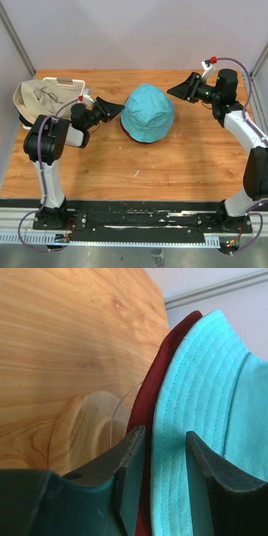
tool tip to the wooden stand at column 87, row 430, distance please
Answer in metres. 0.113
What forward distance along the approach axis separates the fingertips from the teal brim at column 176, row 408 in metres? 0.019
